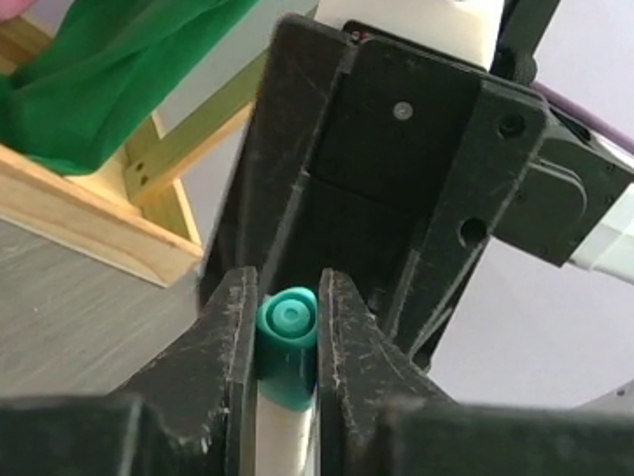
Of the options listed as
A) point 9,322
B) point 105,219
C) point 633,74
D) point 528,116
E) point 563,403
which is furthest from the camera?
point 563,403

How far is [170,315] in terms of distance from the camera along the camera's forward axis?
652 mm

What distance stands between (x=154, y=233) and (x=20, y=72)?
0.665ft

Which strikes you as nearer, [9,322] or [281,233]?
[281,233]

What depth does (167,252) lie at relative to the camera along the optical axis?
632 millimetres

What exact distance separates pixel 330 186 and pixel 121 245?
1.400 feet

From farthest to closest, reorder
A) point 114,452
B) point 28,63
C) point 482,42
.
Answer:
point 28,63 > point 482,42 > point 114,452

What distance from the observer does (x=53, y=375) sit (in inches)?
18.71

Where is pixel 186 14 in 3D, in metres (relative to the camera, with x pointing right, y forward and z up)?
(-0.090, 0.463, 0.154)

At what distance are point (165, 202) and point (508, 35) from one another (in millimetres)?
475

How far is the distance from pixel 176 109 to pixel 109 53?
0.904 feet

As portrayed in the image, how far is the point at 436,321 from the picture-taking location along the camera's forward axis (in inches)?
7.80

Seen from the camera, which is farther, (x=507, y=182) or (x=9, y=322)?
(x=9, y=322)

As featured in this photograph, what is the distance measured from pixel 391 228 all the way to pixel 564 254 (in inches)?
5.46

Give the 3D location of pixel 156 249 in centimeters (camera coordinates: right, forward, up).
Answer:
(-14.6, 62.2, -1.0)

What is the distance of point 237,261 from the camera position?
0.202m

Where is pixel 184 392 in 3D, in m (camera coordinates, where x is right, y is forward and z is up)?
(-0.016, 0.083, -0.019)

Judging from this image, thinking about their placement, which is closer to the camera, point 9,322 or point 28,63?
point 9,322

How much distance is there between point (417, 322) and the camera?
0.191 meters

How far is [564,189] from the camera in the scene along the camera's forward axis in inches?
11.59

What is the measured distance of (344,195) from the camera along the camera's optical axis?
216 mm

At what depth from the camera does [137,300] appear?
61.9 cm

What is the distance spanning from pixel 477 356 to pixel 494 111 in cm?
63.6
